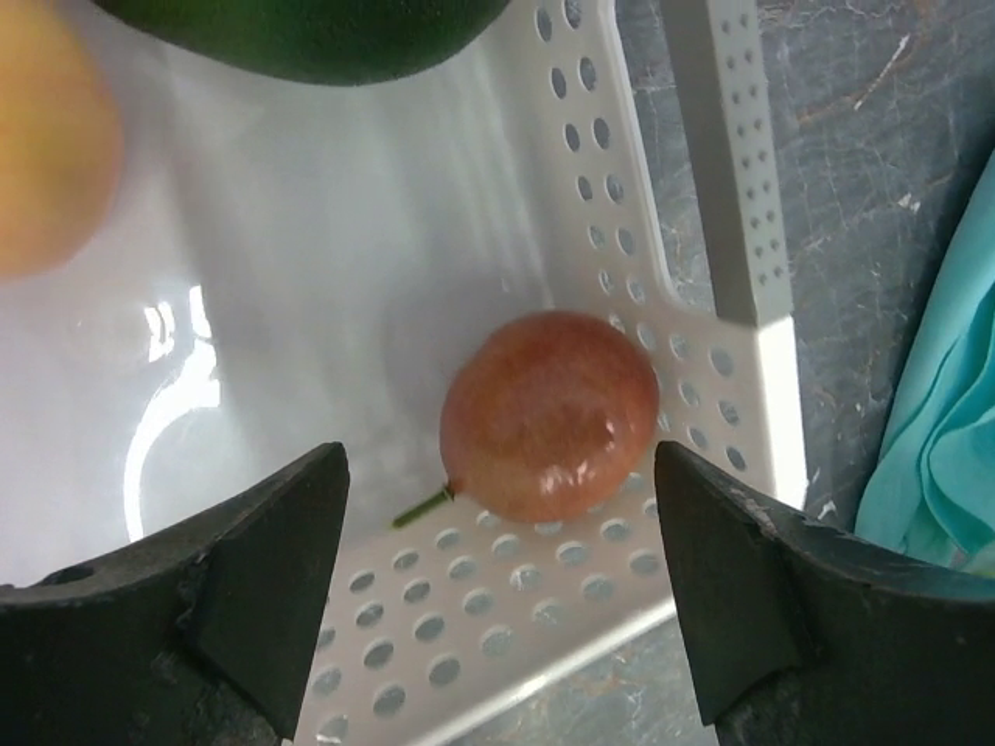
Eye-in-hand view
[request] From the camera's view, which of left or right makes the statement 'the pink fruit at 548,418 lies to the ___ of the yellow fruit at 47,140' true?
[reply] right
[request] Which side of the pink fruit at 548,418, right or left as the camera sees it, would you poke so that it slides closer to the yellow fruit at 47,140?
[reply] right
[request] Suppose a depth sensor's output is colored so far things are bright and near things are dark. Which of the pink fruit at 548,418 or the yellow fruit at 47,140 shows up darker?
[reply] the yellow fruit
